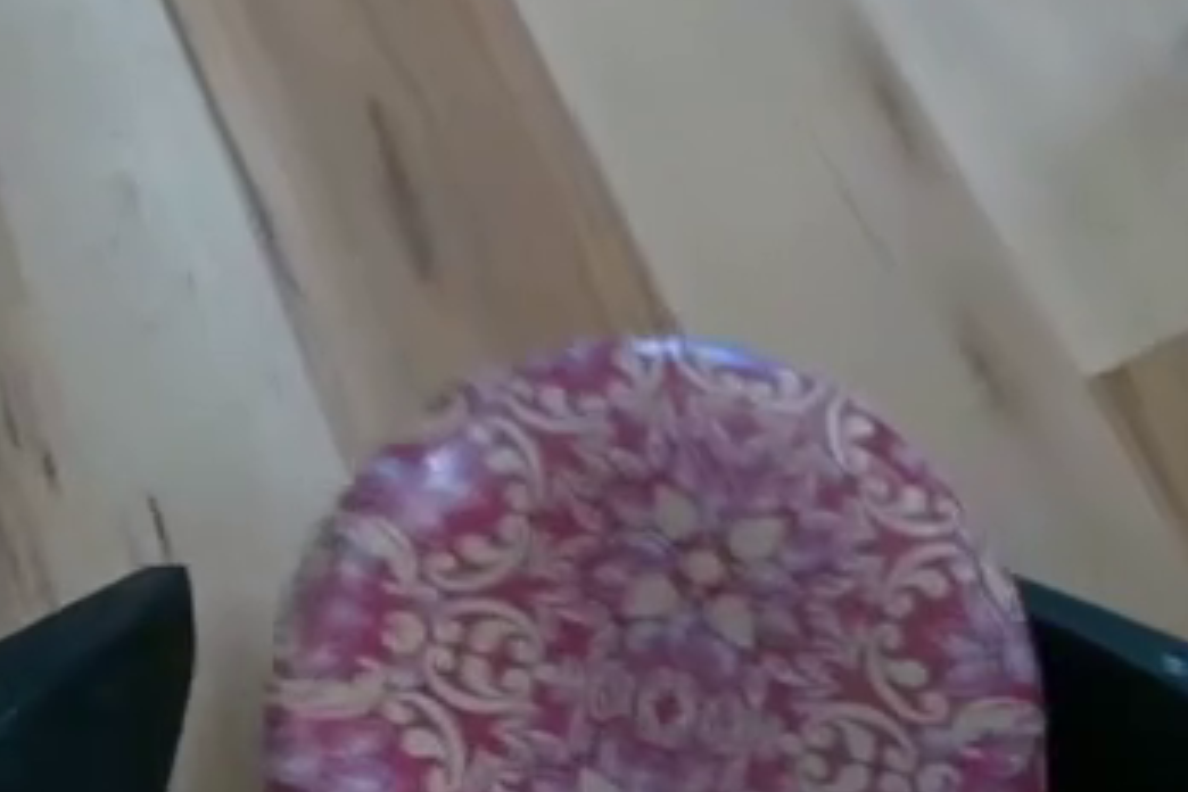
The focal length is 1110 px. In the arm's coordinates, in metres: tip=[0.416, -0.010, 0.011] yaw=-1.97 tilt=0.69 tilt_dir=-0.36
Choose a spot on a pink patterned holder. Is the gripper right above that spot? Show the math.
Pink patterned holder: pixel (663, 670)
Spot straight below the gripper: (590, 609)
Error right in the image: about 0.004 m
Error up in the image: about -0.009 m
Image right, in the arm's axes = (cos(yaw), sin(yaw)) = (cos(-1.97), sin(-1.97)) = (-0.389, -0.921)
Image up, in the arm's axes = (-sin(yaw), cos(yaw)) = (0.921, -0.389)
Move = error right * image right + error up * image up = 0.004 * (-0.389, -0.921) + (-0.009) * (0.921, -0.389) = (-0.010, 0.000) m
New position = tip + move = (0.416, -0.010) + (-0.010, 0.000) = (0.406, -0.010) m
Distance to move = sqrt((-0.010)^2 + 0.000^2) = 0.010 m
Lined up (within 0.02 m)? 0.010 < 0.02, so yes
